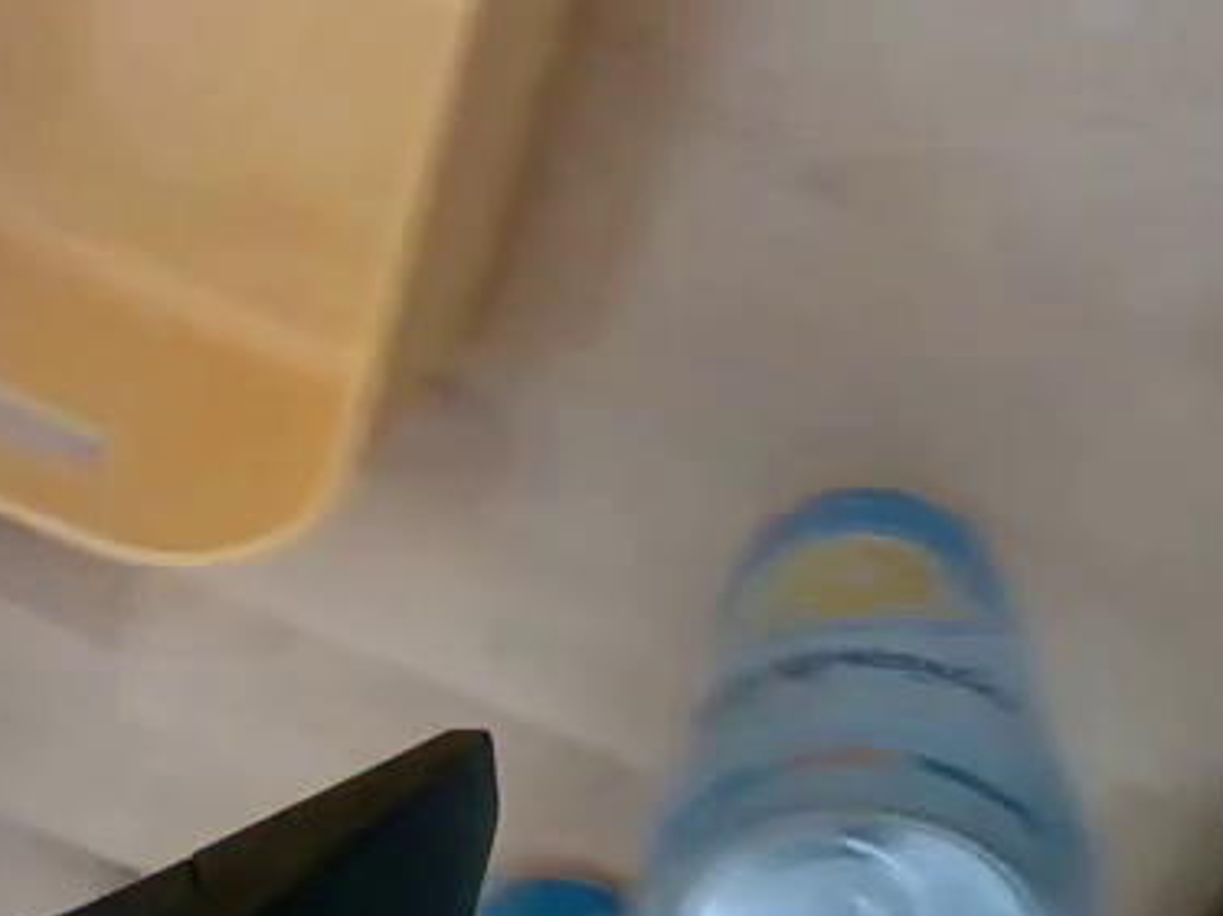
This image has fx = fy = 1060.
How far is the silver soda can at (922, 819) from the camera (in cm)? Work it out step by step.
Real span ≈ 5.3 cm
Edges: (665, 819), (1077, 819)
Apparent span = 1077 - 665 = 412 px
Depth = focal length · real span / apparent span = 1060 · 5.3 / 412 = 13.6 cm
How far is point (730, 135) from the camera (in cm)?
21.2
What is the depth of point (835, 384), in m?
0.228
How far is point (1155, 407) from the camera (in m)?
0.224
